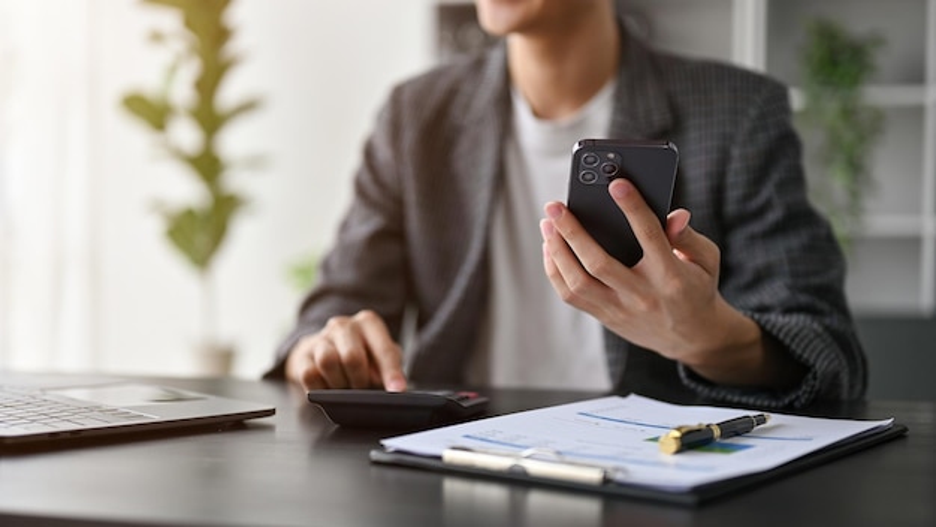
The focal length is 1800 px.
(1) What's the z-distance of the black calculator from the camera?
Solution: 1.29 metres.
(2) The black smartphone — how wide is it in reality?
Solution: 0.08 metres.
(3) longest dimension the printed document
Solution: 0.33 metres.
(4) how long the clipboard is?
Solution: 0.32 metres.
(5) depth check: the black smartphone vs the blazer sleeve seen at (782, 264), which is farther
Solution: The blazer sleeve.
